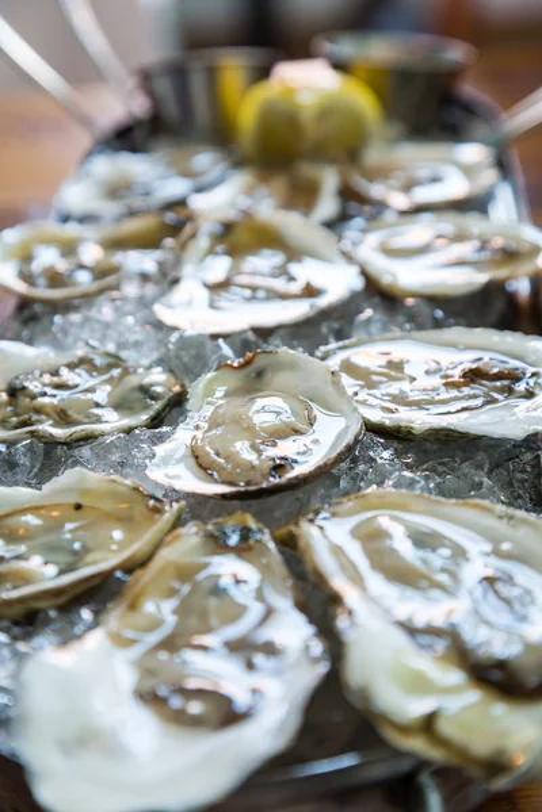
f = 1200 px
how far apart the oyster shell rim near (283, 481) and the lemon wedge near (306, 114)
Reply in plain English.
~0.231m
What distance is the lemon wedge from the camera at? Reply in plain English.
Roughly 0.494m.
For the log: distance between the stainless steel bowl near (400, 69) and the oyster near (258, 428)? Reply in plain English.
0.304m or so.
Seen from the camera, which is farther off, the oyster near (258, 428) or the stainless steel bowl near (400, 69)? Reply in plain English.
The stainless steel bowl, by depth.
